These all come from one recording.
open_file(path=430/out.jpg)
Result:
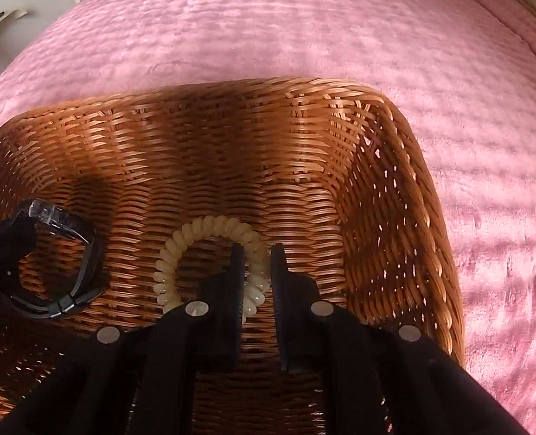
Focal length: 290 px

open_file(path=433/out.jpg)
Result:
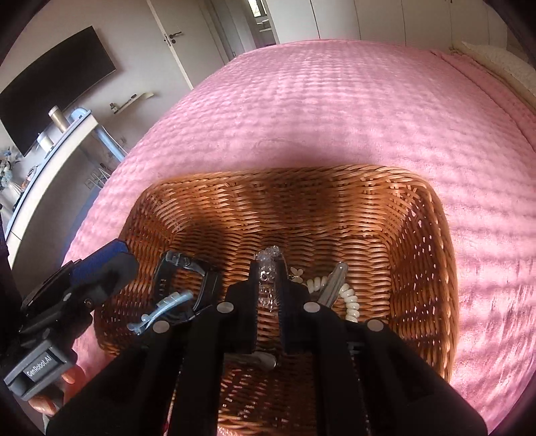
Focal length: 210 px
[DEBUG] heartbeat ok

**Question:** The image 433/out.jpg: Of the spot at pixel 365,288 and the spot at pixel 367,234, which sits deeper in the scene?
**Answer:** the spot at pixel 367,234

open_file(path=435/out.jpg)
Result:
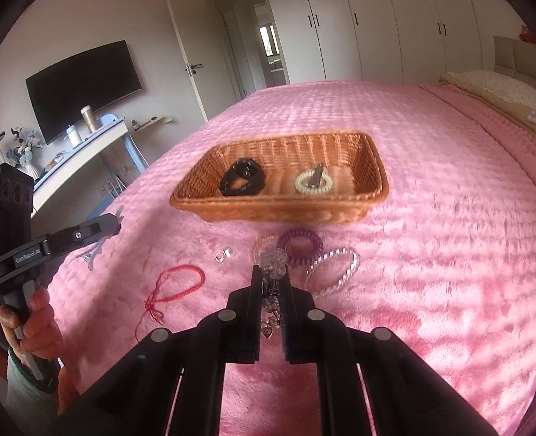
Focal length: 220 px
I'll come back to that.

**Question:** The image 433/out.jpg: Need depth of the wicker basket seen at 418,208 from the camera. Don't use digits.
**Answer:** twelve centimetres

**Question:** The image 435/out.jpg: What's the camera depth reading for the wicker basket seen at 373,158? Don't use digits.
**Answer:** twenty-five centimetres

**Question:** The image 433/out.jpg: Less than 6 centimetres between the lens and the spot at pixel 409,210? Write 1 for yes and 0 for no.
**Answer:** 0

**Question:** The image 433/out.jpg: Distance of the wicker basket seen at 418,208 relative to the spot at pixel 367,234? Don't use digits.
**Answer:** six centimetres

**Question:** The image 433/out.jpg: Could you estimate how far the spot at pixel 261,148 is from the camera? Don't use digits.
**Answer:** twenty-nine centimetres

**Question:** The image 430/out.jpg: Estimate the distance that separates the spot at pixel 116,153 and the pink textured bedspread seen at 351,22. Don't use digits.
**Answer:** thirty-two centimetres

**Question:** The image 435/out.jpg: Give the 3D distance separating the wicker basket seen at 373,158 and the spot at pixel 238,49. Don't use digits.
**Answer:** four hundred seven centimetres

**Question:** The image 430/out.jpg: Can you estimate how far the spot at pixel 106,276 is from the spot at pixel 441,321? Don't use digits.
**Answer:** seventeen centimetres

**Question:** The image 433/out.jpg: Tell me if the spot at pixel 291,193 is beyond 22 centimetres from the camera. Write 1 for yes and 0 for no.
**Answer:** 0

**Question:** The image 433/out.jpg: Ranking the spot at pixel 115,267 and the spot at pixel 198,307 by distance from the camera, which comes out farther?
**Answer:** the spot at pixel 198,307

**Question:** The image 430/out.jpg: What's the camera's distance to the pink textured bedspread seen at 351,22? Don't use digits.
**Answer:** thirty centimetres

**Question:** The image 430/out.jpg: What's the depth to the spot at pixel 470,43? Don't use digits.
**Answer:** thirty centimetres

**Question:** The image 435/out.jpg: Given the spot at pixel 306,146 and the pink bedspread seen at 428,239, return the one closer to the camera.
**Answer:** the pink bedspread seen at 428,239

